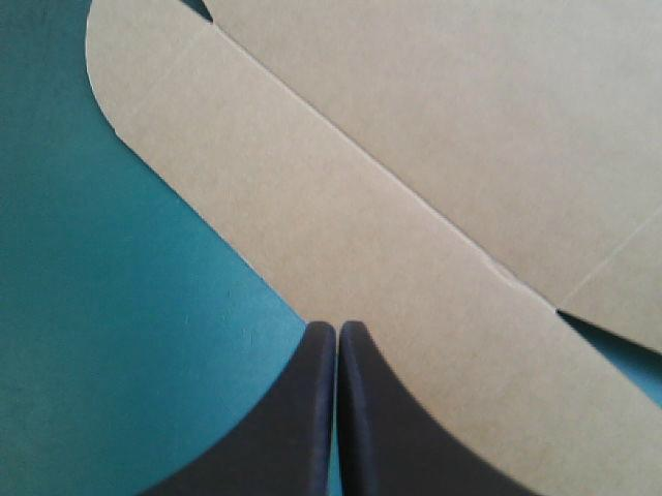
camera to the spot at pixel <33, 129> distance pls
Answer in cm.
34.3 cm

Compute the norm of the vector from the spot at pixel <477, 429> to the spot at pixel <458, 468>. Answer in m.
0.226 m

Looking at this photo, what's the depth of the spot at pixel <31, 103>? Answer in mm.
349 mm

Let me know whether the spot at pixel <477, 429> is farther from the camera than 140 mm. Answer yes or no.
yes

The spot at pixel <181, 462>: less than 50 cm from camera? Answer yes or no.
yes

